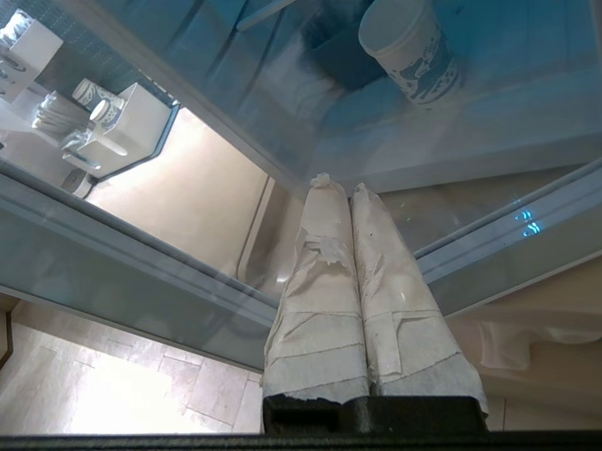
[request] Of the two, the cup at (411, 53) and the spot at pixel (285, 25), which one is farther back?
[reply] the spot at pixel (285, 25)
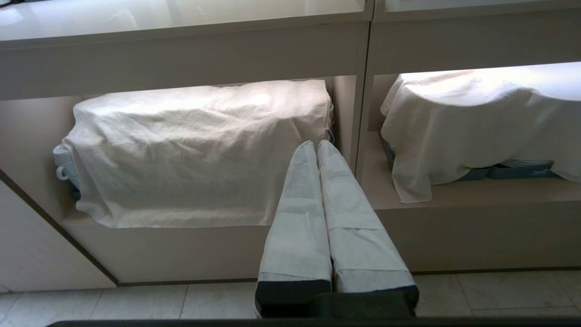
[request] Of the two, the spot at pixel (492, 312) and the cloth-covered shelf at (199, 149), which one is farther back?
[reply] the spot at pixel (492, 312)
